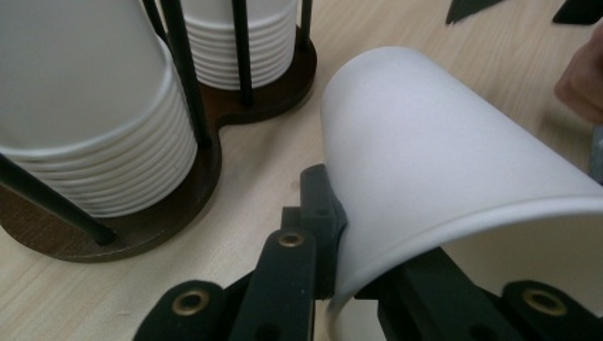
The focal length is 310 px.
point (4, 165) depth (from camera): 0.085 m.
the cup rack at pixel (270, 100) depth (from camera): 0.192 m.
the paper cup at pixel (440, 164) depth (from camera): 0.070 m.
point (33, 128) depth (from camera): 0.093 m.
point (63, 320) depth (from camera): 0.131 m.
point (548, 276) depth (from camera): 0.097 m.
